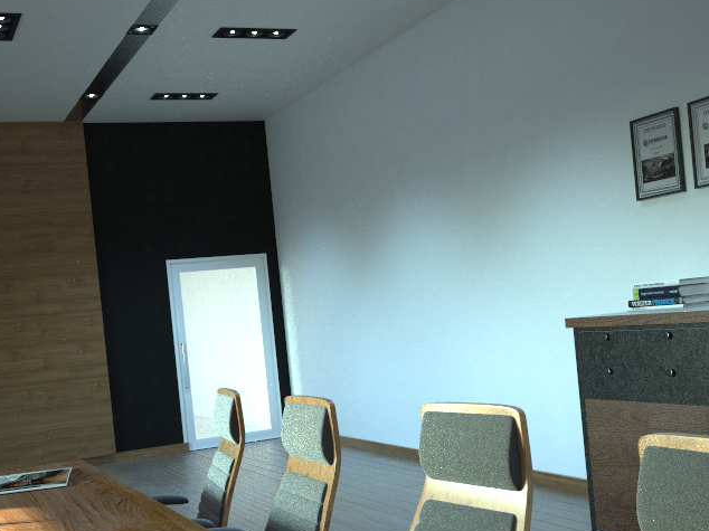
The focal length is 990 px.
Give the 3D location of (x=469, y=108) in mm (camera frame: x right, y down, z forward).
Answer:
(878, -1199, 7765)

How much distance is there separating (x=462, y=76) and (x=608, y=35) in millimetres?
1692

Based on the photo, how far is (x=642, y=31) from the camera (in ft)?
19.8

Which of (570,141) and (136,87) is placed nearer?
(570,141)

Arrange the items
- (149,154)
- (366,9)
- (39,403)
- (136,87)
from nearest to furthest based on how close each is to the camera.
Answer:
(366,9), (136,87), (39,403), (149,154)

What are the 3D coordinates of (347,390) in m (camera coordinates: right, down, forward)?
(-0.08, 1.29, 10.15)

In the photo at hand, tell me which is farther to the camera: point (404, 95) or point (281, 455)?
point (281, 455)

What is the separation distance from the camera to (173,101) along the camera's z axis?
1024 cm

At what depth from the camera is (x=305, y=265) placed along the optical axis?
35.8 ft

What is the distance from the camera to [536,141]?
23.0 ft

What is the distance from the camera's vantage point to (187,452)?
10904 mm

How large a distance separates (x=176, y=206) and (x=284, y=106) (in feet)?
5.40

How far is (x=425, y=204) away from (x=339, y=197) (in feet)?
5.66

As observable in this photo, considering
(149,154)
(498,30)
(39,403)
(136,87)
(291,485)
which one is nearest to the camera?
(291,485)

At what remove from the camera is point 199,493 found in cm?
810

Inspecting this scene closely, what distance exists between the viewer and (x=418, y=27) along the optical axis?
27.5 feet

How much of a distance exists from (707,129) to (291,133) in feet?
19.9

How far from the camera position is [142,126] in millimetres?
11085

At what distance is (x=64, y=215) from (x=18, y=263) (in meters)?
0.71

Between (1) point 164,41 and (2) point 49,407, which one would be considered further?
(2) point 49,407

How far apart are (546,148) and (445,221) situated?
4.77 feet

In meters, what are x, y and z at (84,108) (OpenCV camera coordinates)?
(-2.77, -1.60, 10.17)

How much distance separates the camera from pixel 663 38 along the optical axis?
588 centimetres
